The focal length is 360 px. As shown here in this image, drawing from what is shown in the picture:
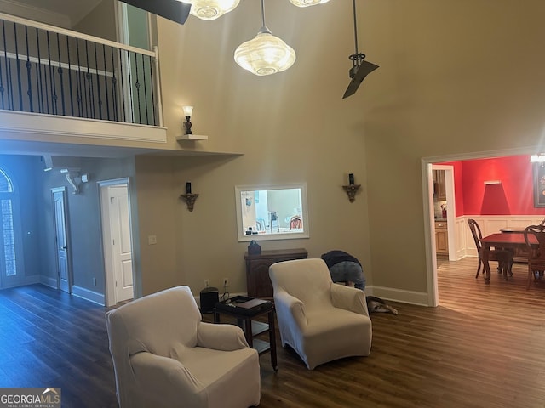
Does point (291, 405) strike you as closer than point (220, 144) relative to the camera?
Yes

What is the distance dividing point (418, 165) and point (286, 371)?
11.0ft

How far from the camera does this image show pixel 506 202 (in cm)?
787

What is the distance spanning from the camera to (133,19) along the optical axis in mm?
5660

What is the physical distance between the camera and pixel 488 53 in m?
4.42

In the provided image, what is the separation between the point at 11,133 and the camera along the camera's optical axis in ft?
11.4

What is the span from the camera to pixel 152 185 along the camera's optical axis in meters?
5.34

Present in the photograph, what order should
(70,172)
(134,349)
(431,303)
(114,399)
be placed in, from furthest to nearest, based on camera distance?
(70,172)
(431,303)
(114,399)
(134,349)

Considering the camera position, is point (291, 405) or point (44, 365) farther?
point (44, 365)

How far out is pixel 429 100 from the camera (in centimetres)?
491

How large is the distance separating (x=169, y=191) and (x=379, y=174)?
10.6ft

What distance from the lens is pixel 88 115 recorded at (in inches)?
230

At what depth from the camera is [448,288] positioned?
5.93 metres

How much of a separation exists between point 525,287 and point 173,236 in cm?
566

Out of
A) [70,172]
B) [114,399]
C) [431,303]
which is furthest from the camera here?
[70,172]

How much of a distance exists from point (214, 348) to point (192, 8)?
2.58m

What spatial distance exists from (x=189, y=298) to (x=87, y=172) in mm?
4041

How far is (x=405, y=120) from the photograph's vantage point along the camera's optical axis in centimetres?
513

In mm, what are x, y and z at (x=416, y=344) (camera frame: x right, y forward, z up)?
(1546, 3832, -1509)

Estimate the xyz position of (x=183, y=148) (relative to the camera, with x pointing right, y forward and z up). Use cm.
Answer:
(-122, 489, 76)

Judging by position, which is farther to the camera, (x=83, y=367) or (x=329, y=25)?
(x=329, y=25)

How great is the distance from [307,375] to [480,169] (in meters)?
7.03

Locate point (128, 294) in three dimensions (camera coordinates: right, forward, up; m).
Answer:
(-2.48, 6.14, -1.56)
